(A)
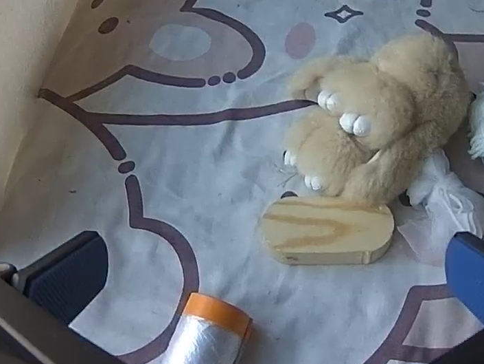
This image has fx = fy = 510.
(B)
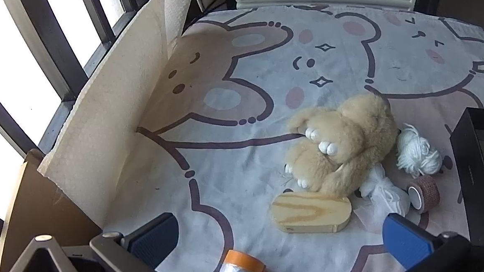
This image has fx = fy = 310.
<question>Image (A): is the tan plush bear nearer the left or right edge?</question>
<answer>right</answer>
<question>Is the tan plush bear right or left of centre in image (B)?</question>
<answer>right</answer>
